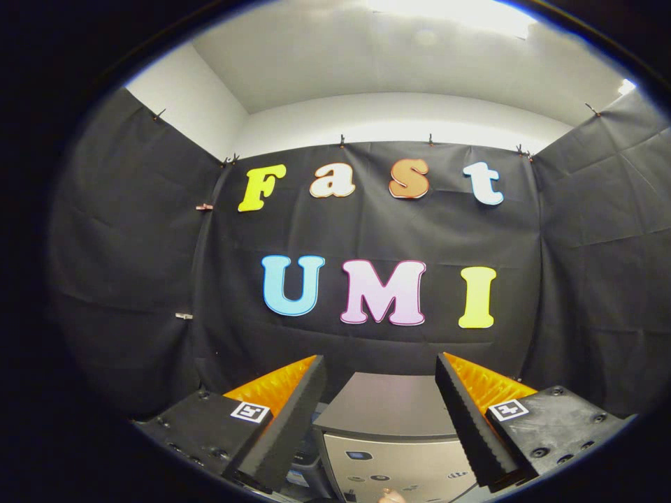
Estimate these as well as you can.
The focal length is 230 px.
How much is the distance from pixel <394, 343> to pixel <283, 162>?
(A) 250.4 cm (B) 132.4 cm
B

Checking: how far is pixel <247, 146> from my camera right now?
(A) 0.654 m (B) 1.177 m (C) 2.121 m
C

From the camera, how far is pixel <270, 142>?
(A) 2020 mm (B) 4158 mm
A

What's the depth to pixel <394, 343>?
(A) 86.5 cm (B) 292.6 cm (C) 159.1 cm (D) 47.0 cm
A

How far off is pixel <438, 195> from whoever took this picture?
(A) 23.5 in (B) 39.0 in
B

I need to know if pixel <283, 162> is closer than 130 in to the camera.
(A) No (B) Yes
B

